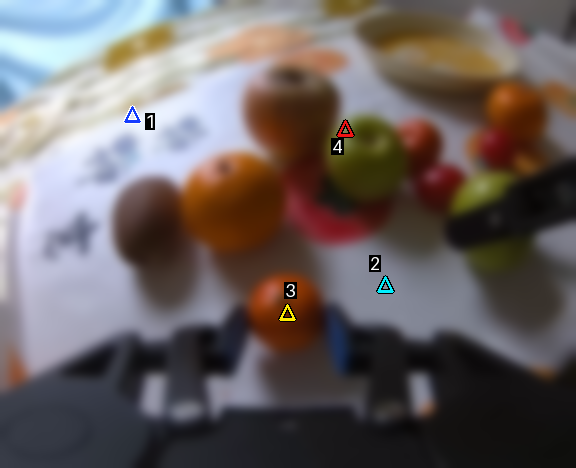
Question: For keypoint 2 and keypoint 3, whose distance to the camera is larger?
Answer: Keypoint 2.

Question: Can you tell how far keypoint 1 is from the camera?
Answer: 0.332 metres.

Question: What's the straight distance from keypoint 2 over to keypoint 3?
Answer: 0.069 metres.

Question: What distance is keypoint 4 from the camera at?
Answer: 0.194 metres.

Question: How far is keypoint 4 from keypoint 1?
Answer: 0.255 metres.

